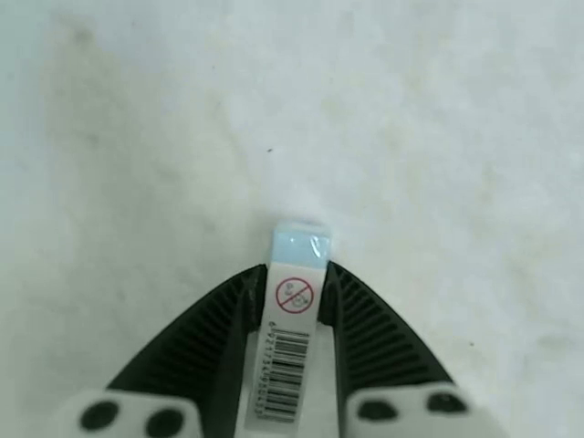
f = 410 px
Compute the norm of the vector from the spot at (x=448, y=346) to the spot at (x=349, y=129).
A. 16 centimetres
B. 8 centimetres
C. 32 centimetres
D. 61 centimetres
B

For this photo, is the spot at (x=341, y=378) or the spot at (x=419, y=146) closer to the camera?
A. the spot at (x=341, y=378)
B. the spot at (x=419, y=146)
A

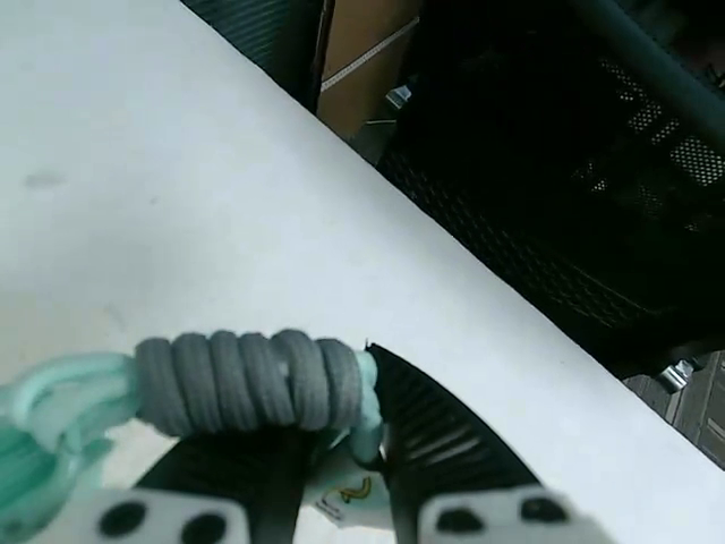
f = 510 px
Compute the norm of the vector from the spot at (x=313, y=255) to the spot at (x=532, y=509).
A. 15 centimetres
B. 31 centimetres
B

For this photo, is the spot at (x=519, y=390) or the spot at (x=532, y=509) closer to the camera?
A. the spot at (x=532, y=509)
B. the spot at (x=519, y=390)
A

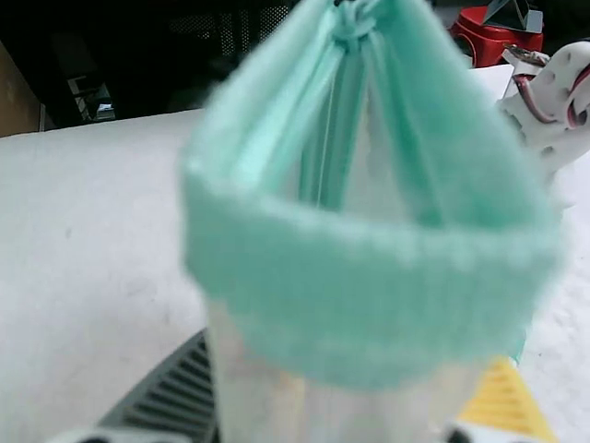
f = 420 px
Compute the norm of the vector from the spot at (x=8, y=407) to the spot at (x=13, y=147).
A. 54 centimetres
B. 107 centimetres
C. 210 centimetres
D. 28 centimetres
D

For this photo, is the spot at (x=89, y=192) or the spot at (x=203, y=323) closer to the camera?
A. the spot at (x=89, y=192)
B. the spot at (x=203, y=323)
B

